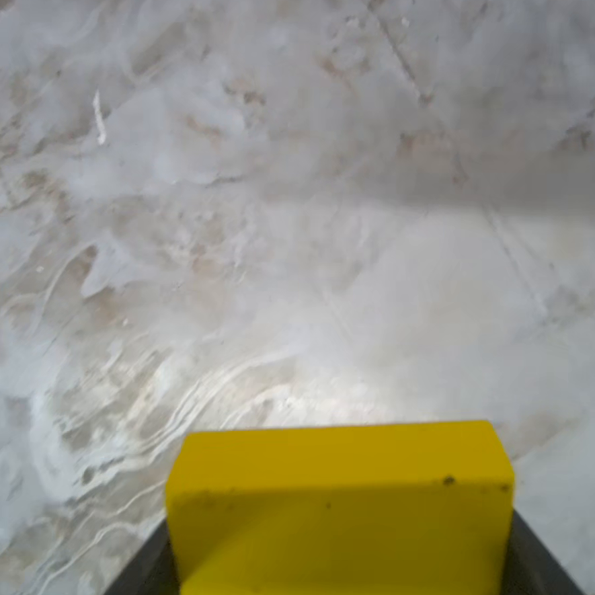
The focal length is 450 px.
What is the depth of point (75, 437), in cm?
20.4
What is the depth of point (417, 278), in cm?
18.1
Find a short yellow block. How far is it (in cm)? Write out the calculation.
Pixel: (337, 520)
Edge pixels: (168, 527), (512, 513)
Apparent span = sqrt((512 - 168)^2 + (527 - 513)^2) = 344 px
True span: about 6.0 cm
Distance = focal length * true span / apparent span = 450 * 6.0 / 344 = 7.8 cm
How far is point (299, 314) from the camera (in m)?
0.186
